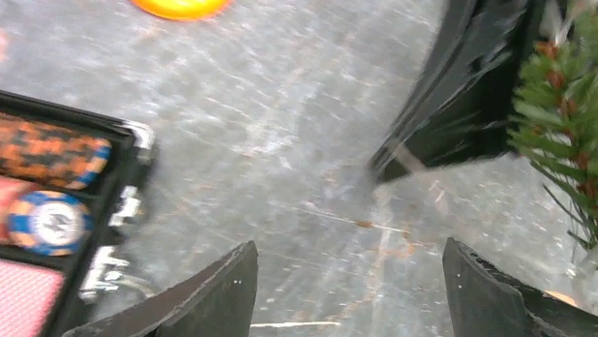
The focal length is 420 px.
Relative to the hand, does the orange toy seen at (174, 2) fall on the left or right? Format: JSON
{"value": "left"}

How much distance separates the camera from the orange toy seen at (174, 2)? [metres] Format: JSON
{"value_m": 0.361}

